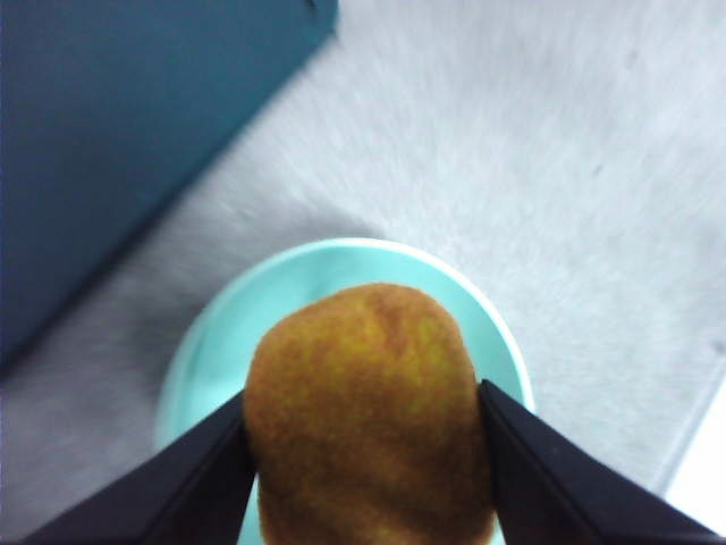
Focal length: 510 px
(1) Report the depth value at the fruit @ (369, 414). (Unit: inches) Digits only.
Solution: 3.7
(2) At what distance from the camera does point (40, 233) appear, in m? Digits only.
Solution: 0.214
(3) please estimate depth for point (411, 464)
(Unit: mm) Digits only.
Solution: 94
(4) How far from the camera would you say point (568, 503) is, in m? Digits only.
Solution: 0.075
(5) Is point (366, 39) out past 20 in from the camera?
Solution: No
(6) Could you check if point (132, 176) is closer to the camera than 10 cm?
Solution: No
